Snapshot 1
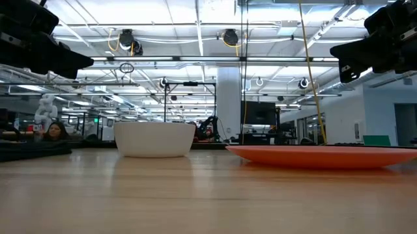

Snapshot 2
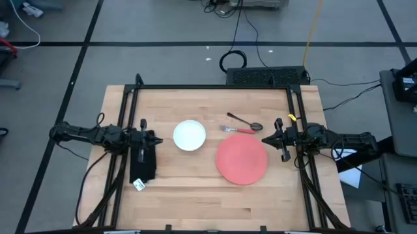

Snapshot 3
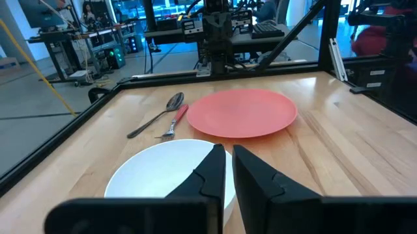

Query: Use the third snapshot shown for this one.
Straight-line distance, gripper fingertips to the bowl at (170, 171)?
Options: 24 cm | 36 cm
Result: 24 cm
